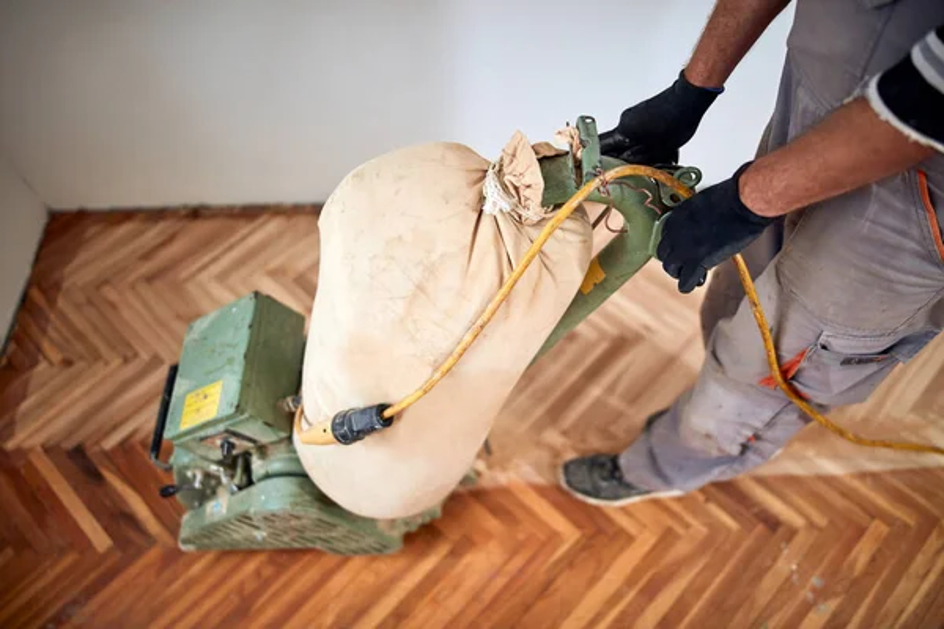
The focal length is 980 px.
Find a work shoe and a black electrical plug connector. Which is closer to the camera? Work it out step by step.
Work shoe: at (604, 481), depth ≈ 218.5 cm
Black electrical plug connector: at (359, 423), depth ≈ 147.2 cm
Comparison: 147.2 < 218.5
Answer: black electrical plug connector
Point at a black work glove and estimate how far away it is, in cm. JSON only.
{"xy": [707, 231], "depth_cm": 137.0}
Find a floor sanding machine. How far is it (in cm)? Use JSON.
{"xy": [265, 386], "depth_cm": 176.7}
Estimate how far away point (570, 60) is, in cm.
226.5
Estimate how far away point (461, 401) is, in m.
1.519
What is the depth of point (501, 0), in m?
2.132
